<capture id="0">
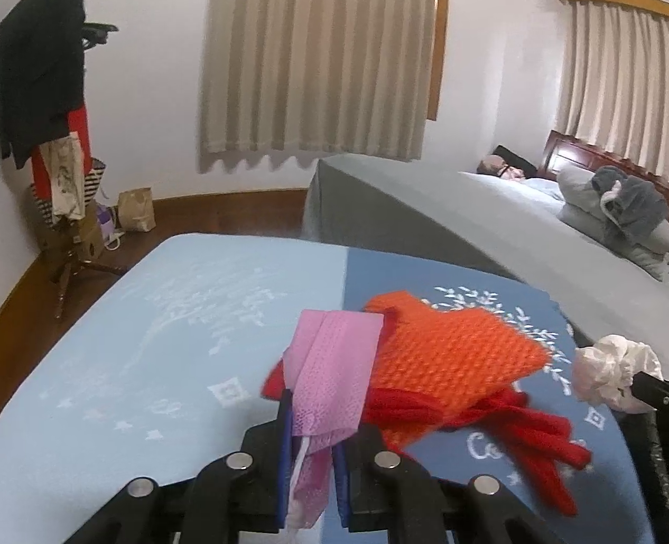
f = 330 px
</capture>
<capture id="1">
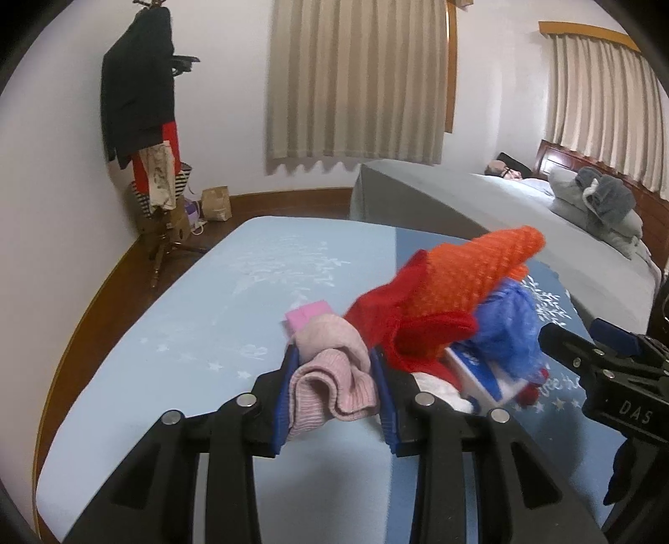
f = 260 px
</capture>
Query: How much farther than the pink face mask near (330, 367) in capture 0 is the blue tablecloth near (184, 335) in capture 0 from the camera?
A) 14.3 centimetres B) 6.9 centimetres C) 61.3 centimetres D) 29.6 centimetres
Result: A) 14.3 centimetres
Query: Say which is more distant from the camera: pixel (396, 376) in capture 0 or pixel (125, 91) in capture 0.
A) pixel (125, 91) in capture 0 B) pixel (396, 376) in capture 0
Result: A) pixel (125, 91) in capture 0
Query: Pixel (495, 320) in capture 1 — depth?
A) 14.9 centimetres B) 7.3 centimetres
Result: A) 14.9 centimetres
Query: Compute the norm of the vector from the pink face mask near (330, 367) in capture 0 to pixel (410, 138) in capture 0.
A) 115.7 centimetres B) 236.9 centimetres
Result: B) 236.9 centimetres
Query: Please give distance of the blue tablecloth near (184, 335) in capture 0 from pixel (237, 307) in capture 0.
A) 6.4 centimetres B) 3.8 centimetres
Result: A) 6.4 centimetres
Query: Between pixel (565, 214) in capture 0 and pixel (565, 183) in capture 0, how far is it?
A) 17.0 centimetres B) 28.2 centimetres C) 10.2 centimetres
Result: A) 17.0 centimetres
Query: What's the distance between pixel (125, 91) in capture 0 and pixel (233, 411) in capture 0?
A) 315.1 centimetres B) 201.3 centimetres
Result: B) 201.3 centimetres
